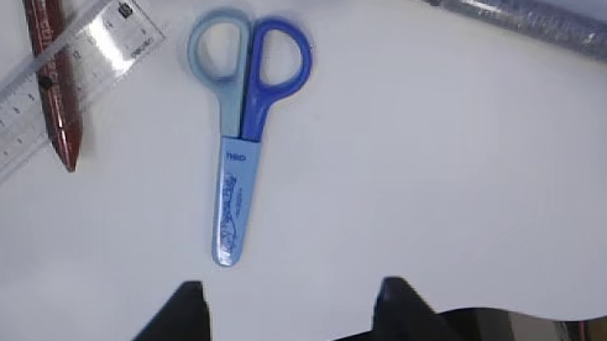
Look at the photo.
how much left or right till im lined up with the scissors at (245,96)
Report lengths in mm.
left by 15mm

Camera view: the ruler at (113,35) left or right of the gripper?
left

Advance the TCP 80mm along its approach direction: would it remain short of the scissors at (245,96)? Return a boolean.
true

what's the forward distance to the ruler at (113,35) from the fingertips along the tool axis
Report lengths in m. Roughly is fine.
approx. 0.16m

